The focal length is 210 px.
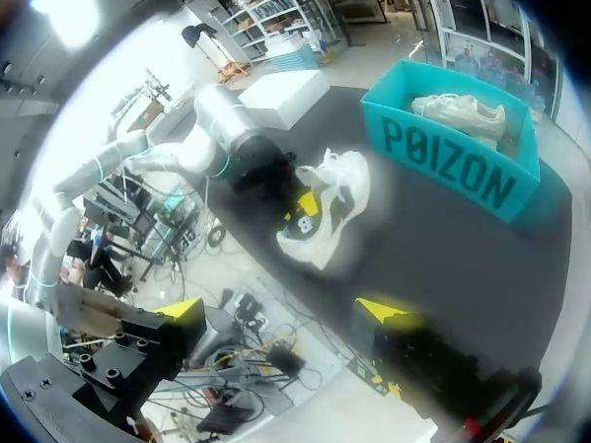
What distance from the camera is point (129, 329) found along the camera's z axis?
62mm

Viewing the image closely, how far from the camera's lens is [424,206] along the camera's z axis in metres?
0.385

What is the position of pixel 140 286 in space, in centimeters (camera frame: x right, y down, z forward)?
(-190.8, 80.4, 196.6)

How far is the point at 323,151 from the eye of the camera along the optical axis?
576 mm

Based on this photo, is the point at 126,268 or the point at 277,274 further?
the point at 126,268

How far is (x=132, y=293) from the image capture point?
198.1cm

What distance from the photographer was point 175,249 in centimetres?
189.4

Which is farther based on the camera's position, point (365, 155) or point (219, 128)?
point (365, 155)

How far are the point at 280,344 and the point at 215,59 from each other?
5425 millimetres

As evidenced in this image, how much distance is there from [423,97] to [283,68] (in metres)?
2.668

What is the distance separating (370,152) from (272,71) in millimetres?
3859

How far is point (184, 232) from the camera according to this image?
1.937 meters

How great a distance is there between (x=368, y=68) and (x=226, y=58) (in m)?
3.602

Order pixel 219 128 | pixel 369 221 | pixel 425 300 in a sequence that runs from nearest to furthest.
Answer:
pixel 425 300
pixel 219 128
pixel 369 221

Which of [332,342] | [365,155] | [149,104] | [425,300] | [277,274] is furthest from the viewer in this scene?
[149,104]

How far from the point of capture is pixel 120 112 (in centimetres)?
101.3

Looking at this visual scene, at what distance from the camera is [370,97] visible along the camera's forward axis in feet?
1.287

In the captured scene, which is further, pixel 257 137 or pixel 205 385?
pixel 205 385

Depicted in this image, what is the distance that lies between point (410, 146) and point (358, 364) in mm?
1026

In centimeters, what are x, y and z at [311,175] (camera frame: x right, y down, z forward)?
(2.7, -7.9, 34.9)

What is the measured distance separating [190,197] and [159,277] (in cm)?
96.0

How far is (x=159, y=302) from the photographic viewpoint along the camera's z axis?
170.2 centimetres

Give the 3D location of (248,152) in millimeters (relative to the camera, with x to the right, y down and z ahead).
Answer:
(-86, -128, 362)
